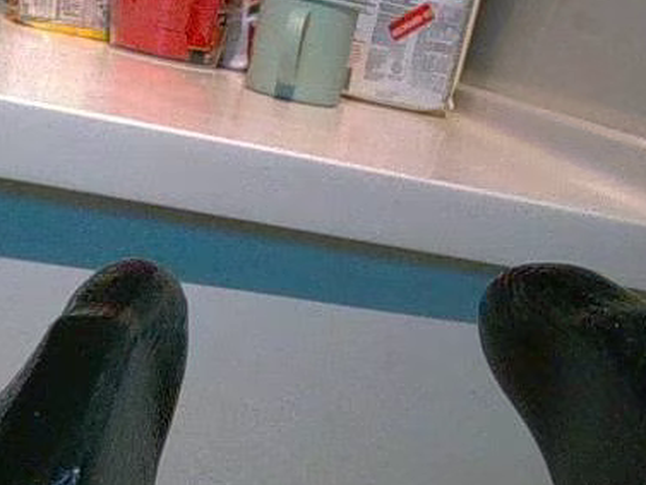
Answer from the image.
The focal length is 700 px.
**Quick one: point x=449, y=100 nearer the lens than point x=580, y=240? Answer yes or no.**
no

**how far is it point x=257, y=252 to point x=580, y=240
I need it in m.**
around 0.161 metres

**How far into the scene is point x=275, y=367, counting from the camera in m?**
around 0.364 metres

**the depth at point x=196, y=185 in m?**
around 0.311 metres

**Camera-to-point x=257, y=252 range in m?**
around 0.340 metres

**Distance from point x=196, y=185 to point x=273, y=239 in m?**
around 0.049 metres

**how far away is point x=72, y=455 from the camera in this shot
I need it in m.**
around 0.059 metres

